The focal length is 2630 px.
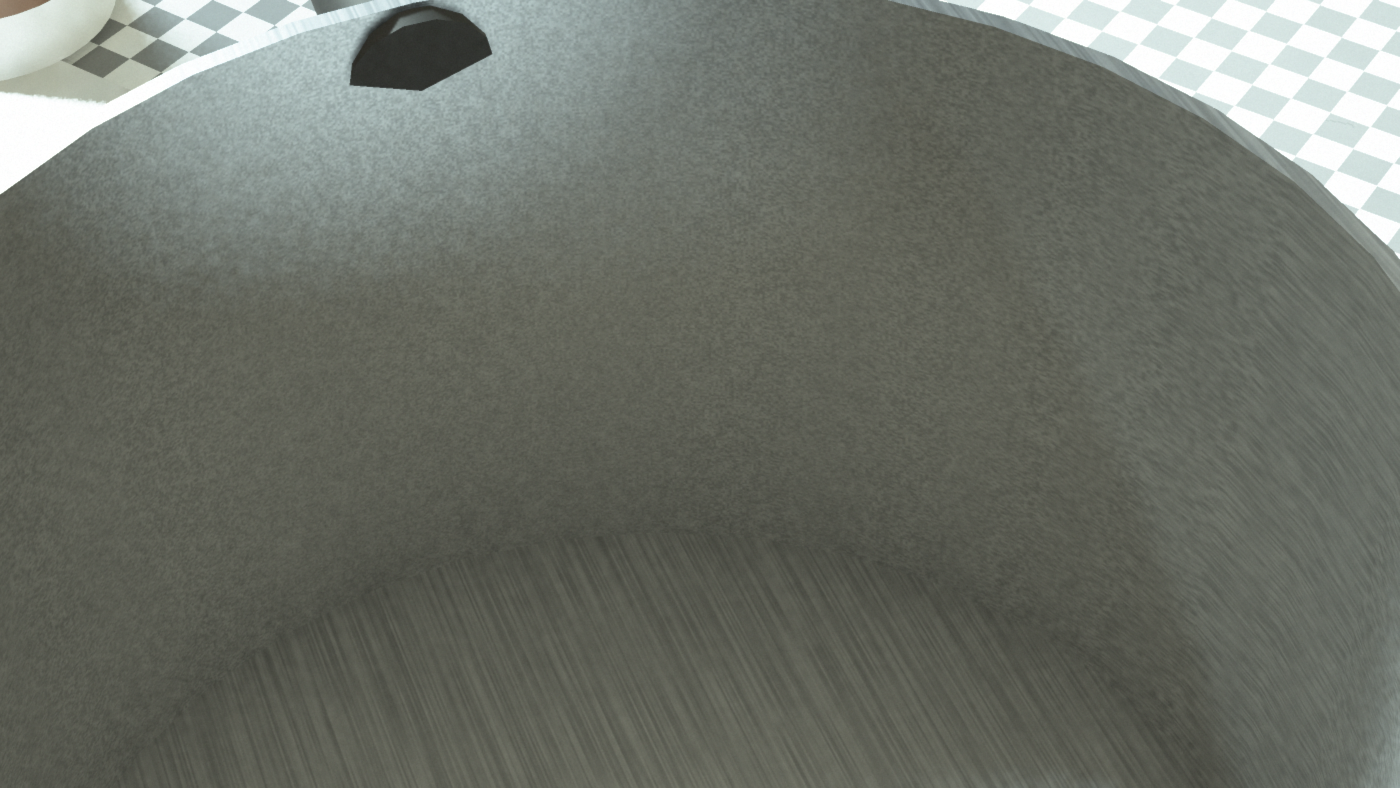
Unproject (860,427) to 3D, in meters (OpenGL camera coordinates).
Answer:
(0.026, -0.005, -0.426)

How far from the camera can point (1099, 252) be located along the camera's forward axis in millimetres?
379

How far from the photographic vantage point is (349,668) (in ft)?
1.401

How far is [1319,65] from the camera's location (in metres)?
0.557

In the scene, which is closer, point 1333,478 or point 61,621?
point 1333,478

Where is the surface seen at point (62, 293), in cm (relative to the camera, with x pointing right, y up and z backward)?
(-8.7, 1.4, -35.7)

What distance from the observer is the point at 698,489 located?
1.452 feet

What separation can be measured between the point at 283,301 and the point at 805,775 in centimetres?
10.9

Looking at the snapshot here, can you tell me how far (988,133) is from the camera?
0.379m

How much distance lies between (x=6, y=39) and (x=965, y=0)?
20.4 cm

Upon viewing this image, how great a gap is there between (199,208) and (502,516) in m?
0.092

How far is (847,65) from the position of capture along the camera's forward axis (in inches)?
15.03

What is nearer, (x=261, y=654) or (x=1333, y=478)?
(x=1333, y=478)

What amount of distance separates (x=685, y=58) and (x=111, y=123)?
0.085 m

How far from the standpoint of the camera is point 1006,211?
0.386 m

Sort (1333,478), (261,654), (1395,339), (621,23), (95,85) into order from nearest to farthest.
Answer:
(1395,339), (1333,478), (621,23), (261,654), (95,85)

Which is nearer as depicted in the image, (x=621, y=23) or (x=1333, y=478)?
(x=1333, y=478)

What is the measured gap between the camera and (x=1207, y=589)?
1.288 feet

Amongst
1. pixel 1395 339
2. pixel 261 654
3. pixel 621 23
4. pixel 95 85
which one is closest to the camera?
pixel 1395 339

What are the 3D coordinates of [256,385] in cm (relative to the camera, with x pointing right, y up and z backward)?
(-6.7, 0.1, -39.8)

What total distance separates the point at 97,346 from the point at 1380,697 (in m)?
0.181

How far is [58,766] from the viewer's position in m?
0.391

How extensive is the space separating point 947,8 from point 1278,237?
0.058 m
